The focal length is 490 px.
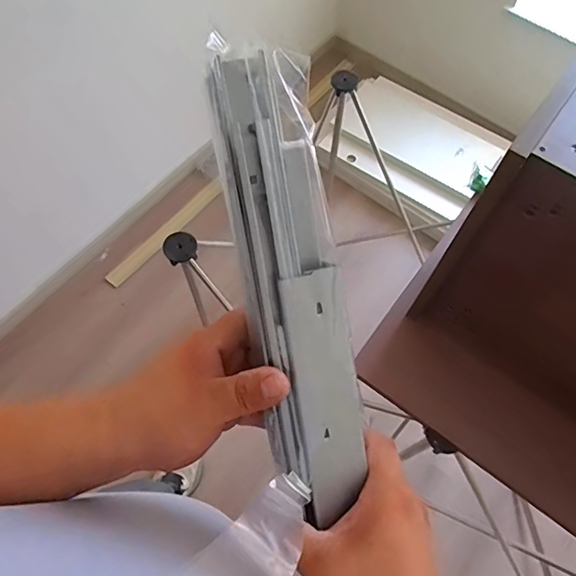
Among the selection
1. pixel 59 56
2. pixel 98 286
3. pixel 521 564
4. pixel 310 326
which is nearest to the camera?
pixel 310 326

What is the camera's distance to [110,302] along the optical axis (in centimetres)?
166.1

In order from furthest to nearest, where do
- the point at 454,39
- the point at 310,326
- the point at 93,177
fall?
the point at 454,39 > the point at 93,177 > the point at 310,326

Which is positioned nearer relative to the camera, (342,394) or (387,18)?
(342,394)

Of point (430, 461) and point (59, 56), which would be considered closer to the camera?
point (59, 56)

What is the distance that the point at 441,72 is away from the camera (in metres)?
2.443

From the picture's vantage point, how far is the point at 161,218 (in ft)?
5.908

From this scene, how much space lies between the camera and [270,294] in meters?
0.314

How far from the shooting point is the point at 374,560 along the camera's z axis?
309 millimetres

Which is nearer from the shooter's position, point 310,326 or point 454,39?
point 310,326

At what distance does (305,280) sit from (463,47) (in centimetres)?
250.1

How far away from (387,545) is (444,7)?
8.629 feet

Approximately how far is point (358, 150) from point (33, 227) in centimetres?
154.9

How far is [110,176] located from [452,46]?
230.7 cm

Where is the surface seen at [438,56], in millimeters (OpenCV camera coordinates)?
(734, -1132, 2406)

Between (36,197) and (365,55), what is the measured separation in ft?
7.563

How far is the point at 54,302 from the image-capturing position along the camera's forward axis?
1.627 m

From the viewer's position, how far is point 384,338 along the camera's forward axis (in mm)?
827

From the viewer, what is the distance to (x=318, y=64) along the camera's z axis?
2351mm

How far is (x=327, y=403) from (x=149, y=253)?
58.80 inches

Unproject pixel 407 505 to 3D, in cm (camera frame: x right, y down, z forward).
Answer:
(8.0, 14.5, 32.9)

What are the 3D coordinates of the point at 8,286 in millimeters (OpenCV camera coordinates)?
(-319, -1, 563)

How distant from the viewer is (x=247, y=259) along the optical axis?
0.310 meters
